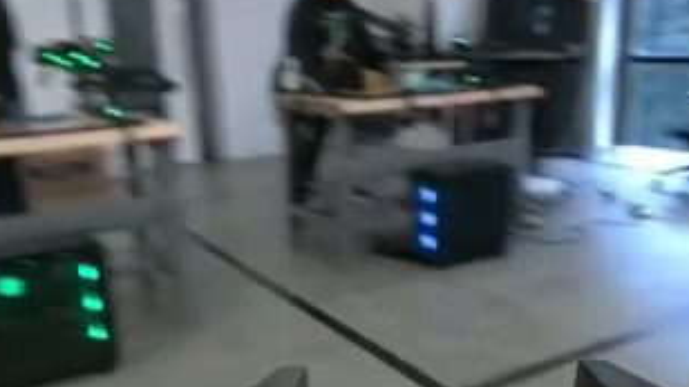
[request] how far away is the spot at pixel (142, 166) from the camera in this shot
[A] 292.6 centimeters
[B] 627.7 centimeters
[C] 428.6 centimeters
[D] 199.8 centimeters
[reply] A
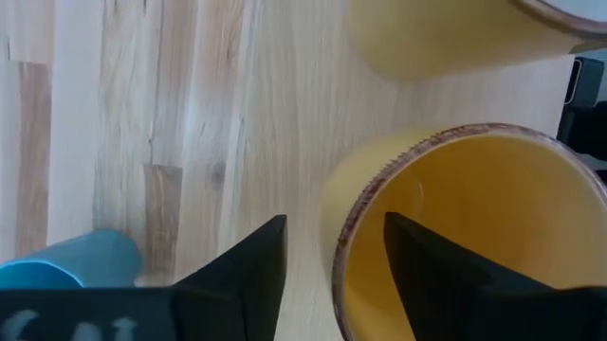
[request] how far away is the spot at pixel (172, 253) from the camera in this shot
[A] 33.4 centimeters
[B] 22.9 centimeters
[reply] A
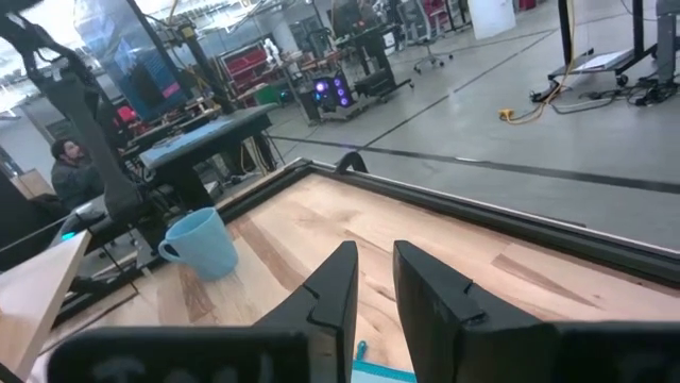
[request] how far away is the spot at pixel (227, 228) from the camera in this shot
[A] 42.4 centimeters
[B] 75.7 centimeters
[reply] B
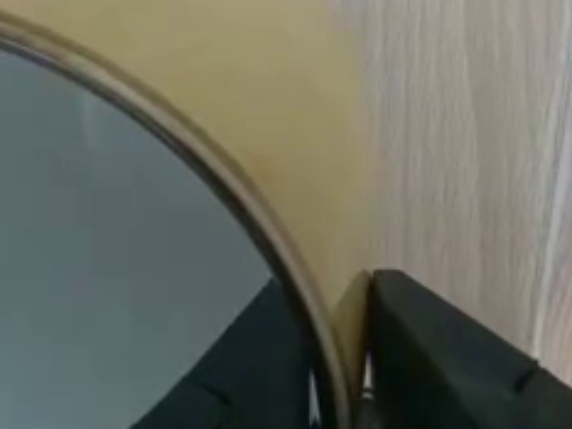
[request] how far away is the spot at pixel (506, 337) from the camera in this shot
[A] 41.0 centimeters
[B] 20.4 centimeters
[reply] B
